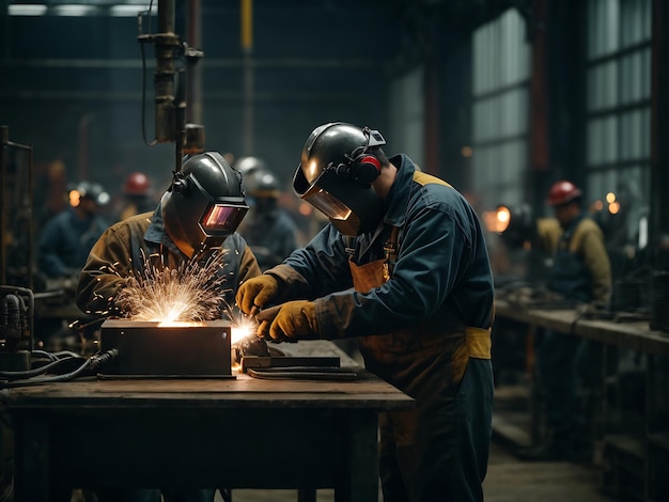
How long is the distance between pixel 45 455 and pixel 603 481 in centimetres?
378

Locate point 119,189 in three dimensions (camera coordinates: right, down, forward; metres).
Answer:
(-3.91, -1.12, 18.39)

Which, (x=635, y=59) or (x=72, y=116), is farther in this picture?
(x=72, y=116)

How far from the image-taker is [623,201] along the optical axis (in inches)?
338

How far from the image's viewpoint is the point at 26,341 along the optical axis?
3.09 meters

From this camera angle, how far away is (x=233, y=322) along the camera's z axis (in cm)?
367

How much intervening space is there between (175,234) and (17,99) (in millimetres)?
15487

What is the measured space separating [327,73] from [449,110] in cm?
451

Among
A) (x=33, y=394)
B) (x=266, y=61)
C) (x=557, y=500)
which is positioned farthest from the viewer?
(x=266, y=61)

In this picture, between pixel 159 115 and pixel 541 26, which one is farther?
pixel 541 26

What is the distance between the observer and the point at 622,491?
545 centimetres

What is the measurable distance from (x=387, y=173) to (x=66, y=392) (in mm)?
1247

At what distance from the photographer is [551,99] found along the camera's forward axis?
10547mm

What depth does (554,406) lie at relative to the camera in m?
6.55

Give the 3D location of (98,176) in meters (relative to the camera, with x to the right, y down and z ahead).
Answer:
(-4.33, -1.36, 18.58)

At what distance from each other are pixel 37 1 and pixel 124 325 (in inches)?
516

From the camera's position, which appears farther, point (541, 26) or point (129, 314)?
point (541, 26)

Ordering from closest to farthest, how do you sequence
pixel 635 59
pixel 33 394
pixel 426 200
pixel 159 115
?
pixel 33 394
pixel 426 200
pixel 159 115
pixel 635 59

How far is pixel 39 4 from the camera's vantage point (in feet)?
51.3

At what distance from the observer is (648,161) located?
8.63 meters

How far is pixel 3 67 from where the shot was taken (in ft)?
56.7

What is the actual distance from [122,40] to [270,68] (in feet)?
8.63

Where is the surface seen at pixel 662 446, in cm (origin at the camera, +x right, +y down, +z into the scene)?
(161, 96, 496)
